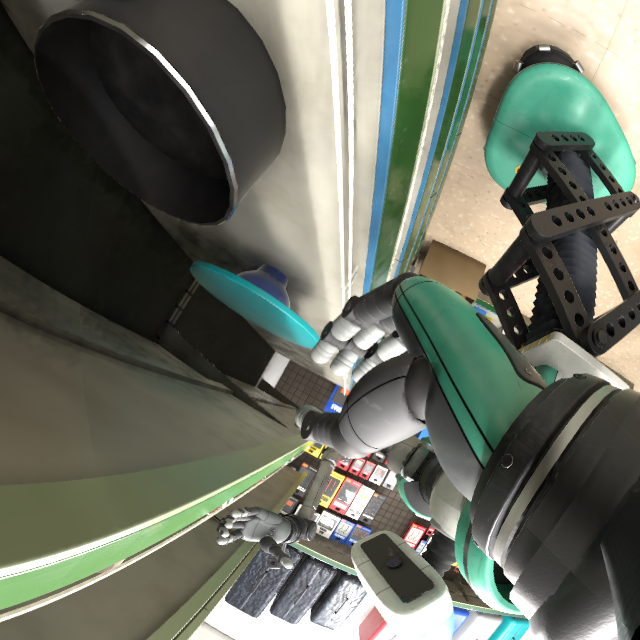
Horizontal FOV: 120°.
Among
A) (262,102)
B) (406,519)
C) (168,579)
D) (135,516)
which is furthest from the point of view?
(406,519)

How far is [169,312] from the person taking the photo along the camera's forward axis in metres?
0.758

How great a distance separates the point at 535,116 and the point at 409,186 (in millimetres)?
791

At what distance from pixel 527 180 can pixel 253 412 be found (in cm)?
86.8

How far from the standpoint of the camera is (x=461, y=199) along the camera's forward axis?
4.421 ft

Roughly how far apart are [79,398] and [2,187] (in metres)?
0.395

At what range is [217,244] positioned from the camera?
0.521 m

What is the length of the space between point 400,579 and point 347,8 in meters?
0.556

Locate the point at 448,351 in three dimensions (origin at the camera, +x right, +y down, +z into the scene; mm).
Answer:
(40, 10, 88)

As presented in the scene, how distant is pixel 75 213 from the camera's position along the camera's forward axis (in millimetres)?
384

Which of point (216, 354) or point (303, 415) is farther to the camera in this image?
point (216, 354)

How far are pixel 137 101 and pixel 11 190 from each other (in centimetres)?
27.1

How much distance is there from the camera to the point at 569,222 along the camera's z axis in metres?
0.401

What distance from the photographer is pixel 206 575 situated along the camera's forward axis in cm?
37.5

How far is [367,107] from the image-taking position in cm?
15.0

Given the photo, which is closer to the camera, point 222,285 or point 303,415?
point 303,415

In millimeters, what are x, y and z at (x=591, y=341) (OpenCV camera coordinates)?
(412, 33, 333)

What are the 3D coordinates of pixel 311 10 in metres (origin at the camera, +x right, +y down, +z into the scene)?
(-0.004, -0.160, 0.099)

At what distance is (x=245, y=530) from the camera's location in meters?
0.453

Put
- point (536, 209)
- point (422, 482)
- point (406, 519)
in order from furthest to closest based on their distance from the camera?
point (406, 519) → point (536, 209) → point (422, 482)

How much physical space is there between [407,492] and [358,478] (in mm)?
1570

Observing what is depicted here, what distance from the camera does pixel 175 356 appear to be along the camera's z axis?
0.729m

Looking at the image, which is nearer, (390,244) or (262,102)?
(262,102)
